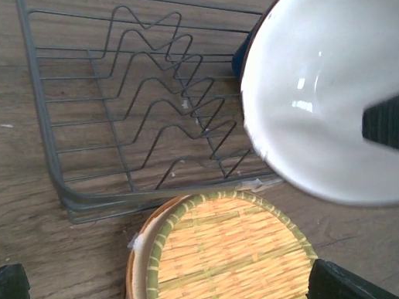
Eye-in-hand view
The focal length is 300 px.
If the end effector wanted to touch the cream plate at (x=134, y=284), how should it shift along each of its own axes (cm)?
left 2.5, down 10.4, forward 10.1

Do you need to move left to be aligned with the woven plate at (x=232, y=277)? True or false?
false

